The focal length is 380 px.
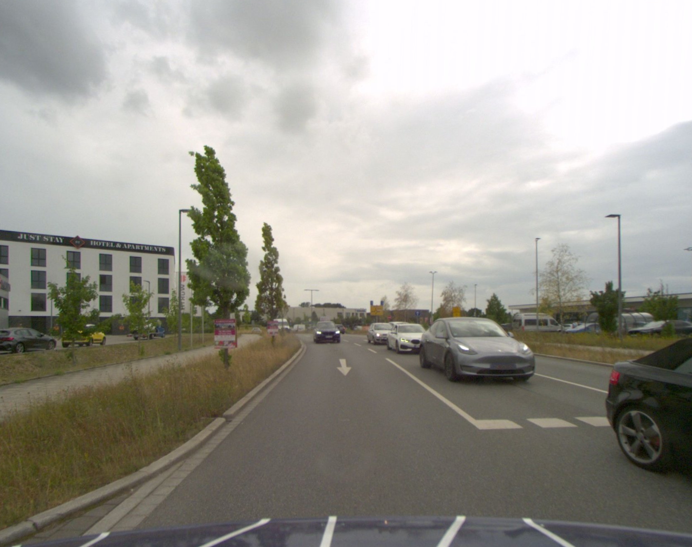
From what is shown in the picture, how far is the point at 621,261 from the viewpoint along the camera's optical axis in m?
21.1

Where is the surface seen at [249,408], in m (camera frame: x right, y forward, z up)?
(-1.90, 7.05, -2.63)

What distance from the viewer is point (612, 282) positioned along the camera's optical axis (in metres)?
31.5

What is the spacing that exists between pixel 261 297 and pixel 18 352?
1330 cm

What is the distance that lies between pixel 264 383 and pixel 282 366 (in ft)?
11.7

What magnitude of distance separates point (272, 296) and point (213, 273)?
1170 centimetres

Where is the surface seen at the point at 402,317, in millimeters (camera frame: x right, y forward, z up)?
(8859, 60848, -7134)

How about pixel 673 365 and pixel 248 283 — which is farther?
pixel 248 283

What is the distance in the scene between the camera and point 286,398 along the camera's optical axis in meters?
8.04

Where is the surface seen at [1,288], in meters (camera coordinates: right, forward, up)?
(-34.65, 37.04, -1.50)

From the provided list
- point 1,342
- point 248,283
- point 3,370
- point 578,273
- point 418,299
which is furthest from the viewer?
point 418,299

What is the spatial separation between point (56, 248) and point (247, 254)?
58045mm

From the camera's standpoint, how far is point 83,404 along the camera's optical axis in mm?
5606

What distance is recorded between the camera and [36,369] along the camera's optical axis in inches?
706

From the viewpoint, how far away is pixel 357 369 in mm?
12688

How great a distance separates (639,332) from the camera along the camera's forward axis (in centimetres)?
2983

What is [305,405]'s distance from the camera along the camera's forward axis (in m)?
7.39

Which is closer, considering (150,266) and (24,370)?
(24,370)

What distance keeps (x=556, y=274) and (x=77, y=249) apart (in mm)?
61492

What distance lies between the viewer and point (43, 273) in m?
53.1

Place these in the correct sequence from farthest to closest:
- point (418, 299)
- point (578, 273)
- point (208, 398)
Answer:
point (418, 299)
point (578, 273)
point (208, 398)

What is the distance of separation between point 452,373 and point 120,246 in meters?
62.7

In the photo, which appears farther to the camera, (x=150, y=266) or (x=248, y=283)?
(x=150, y=266)
